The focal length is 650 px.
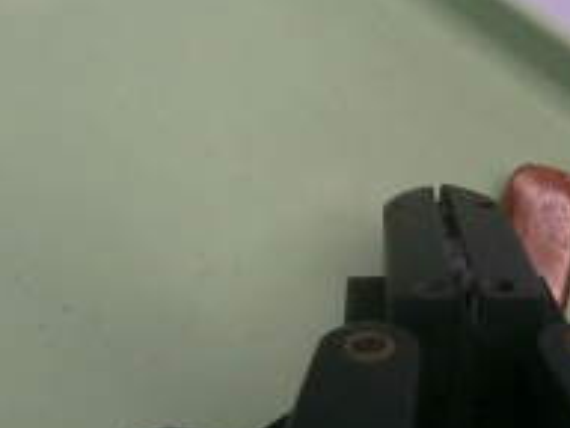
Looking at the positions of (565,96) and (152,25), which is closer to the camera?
(565,96)

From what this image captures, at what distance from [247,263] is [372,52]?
5.2cm

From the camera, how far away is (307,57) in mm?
140

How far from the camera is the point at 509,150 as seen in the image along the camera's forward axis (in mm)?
126

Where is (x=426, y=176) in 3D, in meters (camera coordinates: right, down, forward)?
(0.029, -0.008, 0.128)

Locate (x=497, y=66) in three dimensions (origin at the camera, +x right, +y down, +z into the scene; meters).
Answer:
(0.045, -0.031, 0.131)

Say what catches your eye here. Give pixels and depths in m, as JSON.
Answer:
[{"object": "brown wooden spoon", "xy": [544, 218], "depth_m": 0.110}]

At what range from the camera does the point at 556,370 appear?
0.06 meters

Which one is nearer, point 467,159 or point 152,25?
point 467,159

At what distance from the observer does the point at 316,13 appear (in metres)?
0.14

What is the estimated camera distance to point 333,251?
0.417ft

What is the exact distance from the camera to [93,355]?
130 millimetres

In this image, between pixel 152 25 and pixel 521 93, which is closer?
pixel 521 93

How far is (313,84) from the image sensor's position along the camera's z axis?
0.14 metres

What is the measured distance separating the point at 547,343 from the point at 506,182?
2.48 inches

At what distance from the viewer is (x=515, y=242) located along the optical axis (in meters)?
0.08

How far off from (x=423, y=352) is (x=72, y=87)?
106mm

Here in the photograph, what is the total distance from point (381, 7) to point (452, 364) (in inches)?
3.64
